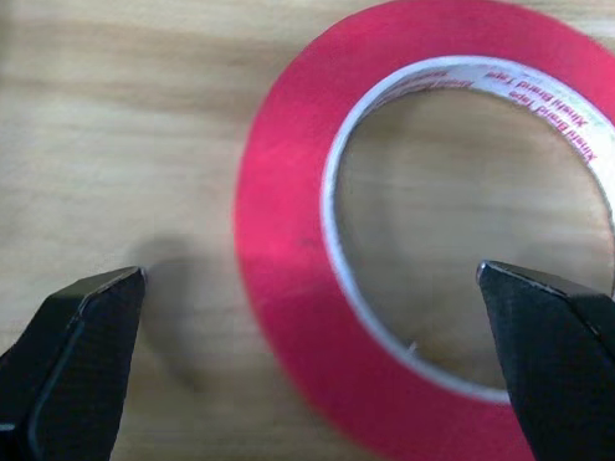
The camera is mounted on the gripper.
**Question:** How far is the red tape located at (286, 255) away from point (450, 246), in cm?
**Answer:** ~4.1 cm

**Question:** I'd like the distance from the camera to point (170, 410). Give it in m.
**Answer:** ~0.095 m

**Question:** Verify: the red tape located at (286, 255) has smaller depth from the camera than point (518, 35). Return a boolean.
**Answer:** true

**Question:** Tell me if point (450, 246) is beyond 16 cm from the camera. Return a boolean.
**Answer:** false

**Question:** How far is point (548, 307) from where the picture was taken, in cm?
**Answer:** ~8.1 cm

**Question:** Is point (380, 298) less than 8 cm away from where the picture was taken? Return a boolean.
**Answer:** false

